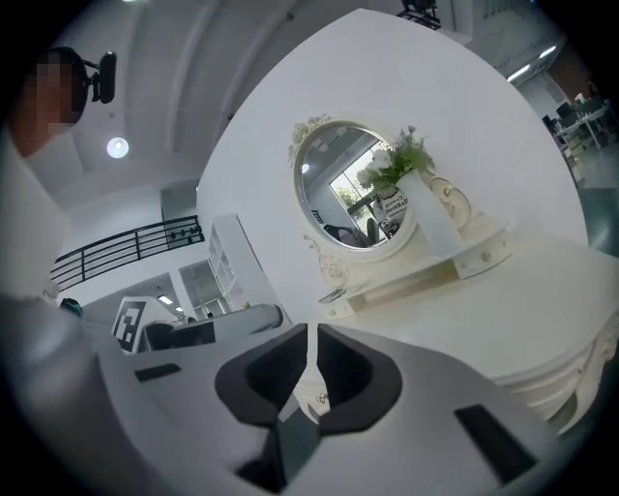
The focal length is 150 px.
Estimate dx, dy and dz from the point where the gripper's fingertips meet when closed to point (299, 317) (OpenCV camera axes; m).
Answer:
(-0.084, 0.472, 1.004)

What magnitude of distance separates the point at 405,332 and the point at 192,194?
18.055 ft

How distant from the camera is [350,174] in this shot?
537 millimetres

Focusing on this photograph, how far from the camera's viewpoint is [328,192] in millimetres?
626

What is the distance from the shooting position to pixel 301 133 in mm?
580

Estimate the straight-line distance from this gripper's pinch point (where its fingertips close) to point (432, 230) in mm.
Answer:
430

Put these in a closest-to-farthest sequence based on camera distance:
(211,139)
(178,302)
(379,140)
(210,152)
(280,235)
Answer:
(379,140), (280,235), (178,302), (211,139), (210,152)

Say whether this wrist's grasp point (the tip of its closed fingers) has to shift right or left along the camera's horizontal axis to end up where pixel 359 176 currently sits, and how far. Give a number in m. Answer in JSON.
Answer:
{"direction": "right", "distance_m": 0.156}

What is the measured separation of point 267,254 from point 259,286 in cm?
33.2

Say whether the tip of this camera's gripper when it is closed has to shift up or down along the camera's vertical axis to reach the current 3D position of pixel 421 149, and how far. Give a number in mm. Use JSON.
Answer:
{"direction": "up", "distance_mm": 329}

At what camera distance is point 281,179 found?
0.793 meters

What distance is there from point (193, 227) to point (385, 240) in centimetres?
420.9

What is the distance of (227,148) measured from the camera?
1.225 meters

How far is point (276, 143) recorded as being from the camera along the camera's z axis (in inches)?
29.30

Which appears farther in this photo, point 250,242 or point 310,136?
point 250,242

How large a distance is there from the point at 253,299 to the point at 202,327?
1209mm

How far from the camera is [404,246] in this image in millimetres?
472

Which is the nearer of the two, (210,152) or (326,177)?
(326,177)

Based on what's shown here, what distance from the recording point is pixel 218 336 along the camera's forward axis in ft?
0.326

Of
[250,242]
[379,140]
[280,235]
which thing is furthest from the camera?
[250,242]

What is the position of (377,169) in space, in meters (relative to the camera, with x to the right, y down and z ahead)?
(0.178, -0.219, 0.336)

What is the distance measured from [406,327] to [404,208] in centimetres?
38.0

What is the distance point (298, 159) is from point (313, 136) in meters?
0.133

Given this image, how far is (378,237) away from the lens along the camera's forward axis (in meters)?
0.534

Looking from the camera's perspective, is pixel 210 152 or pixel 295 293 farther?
pixel 210 152

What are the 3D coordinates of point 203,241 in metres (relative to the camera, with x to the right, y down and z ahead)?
(-2.585, -0.247, 3.056)

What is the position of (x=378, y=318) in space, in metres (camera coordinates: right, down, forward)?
(0.233, 0.227, 0.448)
